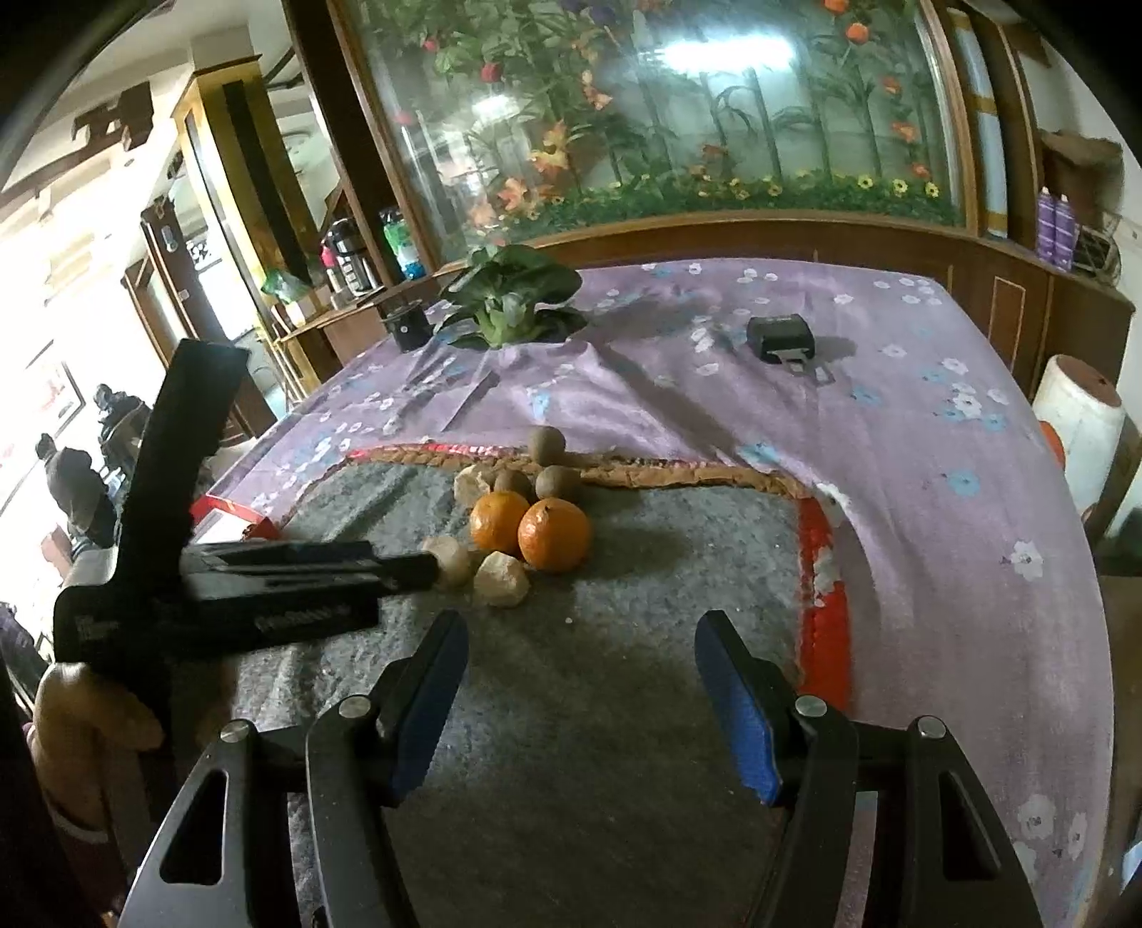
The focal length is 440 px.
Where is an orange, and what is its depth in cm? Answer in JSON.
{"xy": [553, 530], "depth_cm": 19.5}
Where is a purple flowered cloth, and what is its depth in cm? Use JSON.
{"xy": [926, 455], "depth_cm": 19.6}
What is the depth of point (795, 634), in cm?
15.1
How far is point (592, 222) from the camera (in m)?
1.153
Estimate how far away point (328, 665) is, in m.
0.201
